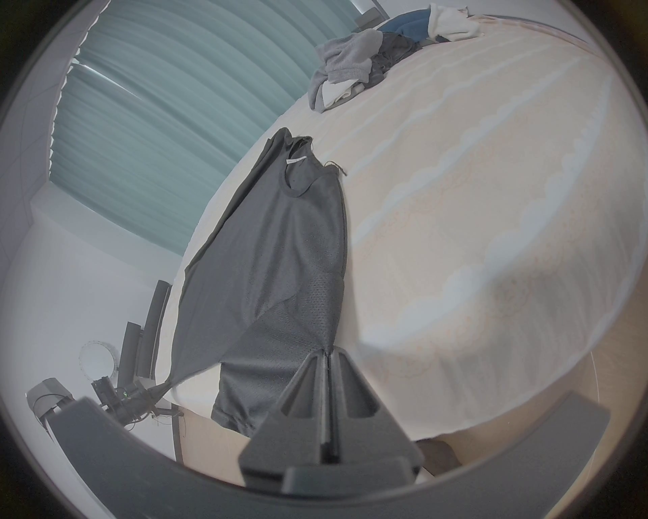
Tell me the distance between the camera and the surface at (422, 225).
[A] 27.3cm
[B] 10.3cm
[C] 16.8cm
B
Find the distance between the surface at (226, 292) and the camera.
[A] 52.7cm
[B] 35.3cm
[C] 15.8cm
[D] 23.6cm
D
Give the depth of the surface at (344, 354) relative to the camera.
[A] 3.9cm
[B] 1.9cm
[C] 7.9cm
C
